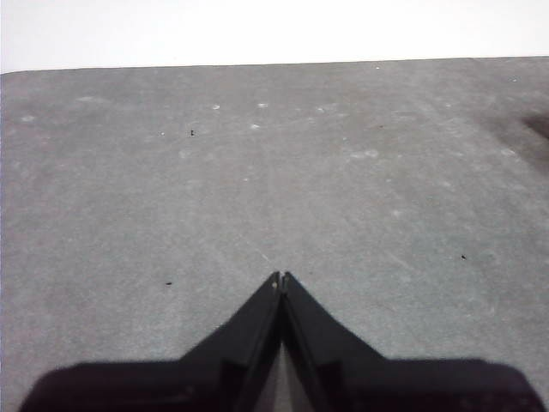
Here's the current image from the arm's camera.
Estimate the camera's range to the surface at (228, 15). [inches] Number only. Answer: 25.3
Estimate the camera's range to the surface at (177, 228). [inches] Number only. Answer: 12.5
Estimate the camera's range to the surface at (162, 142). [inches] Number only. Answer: 17.5
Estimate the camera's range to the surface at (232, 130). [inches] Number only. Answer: 18.6
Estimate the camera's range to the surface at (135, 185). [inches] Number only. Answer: 14.5
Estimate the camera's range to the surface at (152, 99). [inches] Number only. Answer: 21.7
